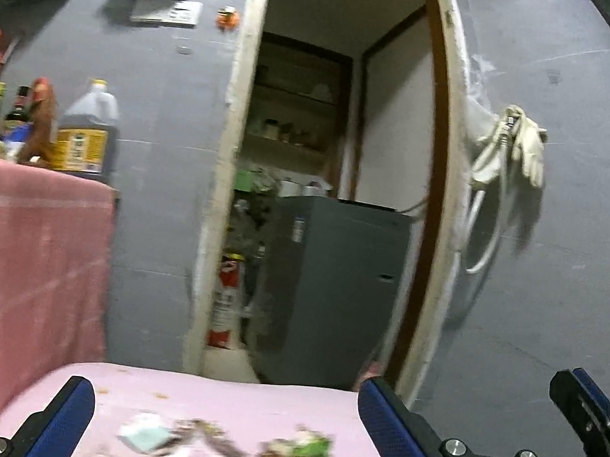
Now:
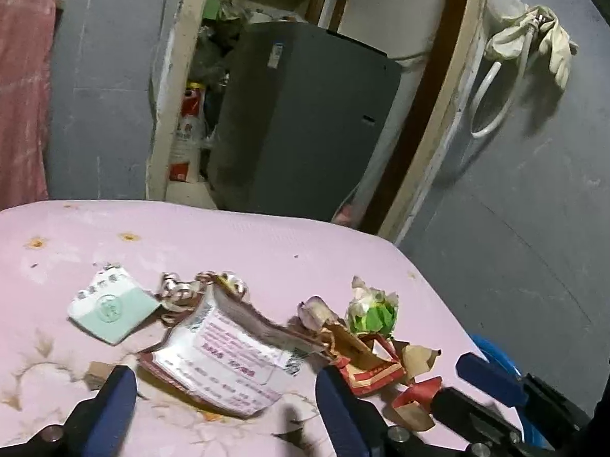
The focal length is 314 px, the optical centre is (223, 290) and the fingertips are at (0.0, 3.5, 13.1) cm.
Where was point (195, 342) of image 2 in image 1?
[184, 454]
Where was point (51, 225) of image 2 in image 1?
[110, 382]
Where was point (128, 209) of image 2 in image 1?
[161, 377]
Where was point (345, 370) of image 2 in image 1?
out of view
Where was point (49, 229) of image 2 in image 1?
[109, 384]
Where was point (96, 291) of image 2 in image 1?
[134, 423]
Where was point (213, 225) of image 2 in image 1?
[219, 391]
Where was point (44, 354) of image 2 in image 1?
[103, 450]
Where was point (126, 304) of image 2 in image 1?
[153, 433]
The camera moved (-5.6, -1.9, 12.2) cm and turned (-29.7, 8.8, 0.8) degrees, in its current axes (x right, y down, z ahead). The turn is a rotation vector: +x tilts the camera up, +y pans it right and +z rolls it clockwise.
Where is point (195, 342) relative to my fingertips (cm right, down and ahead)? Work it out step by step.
In image 1: (184, 454)
Lens distortion: too large to triangulate
Estimated depth ≈ 13.6 cm
Right of the camera = (x - centre x) × depth / focal length = (195 - 223) × 13.6 / 314 = -1.2 cm
Down from the camera = (y - centre y) × depth / focal length = (342 - 290) × 13.6 / 314 = 2.3 cm
From the fingertips = (right, down, depth) - fingertips = (-1.2, 2.3, 13.6) - (0.0, 3.5, 13.1) = (-1.2, -1.2, 0.5) cm
Between the fingers? maybe
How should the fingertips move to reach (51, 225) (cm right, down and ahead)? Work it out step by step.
In image 1: (110, 382)
Lens distortion: too large to triangulate
Estimated depth ≈ 20.6 cm
Right of the camera ≈ -12.9 cm
Down from the camera ≈ -4.8 cm
From the fingertips = (right, down, depth) - fingertips = (-12.9, -4.8, 20.6) - (0.0, 3.5, 13.1) = (-12.9, -8.3, 7.5) cm
Between the fingers? no
